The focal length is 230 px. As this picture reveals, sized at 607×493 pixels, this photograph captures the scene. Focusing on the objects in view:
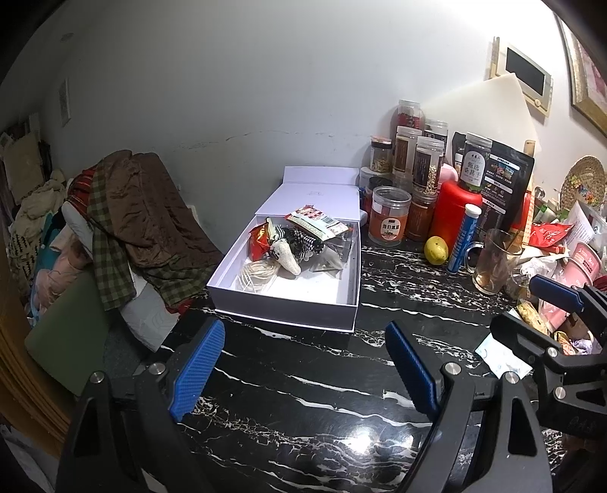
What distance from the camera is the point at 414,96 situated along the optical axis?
0.45 m

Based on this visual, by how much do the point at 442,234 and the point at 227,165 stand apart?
707 millimetres

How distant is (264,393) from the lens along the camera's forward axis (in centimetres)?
25.4

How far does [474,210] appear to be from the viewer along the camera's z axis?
327mm

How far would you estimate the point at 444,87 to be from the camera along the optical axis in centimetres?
40.3

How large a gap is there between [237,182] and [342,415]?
0.77 metres

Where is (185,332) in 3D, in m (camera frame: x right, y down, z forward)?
(-0.189, 0.121, 0.326)

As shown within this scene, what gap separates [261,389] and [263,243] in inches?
10.25

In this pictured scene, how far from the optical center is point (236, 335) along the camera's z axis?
0.33m

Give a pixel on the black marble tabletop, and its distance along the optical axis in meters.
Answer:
[303,417], 0.229 meters

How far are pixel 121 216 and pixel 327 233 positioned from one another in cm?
66.0

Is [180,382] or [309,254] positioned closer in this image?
[180,382]

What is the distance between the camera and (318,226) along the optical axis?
1.258ft

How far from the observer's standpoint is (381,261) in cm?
45.2

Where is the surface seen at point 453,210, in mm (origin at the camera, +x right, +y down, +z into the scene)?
(302, -93, 390)

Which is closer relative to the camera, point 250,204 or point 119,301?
point 119,301

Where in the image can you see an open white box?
(288, 303)

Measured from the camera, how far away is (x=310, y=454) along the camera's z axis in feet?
0.62
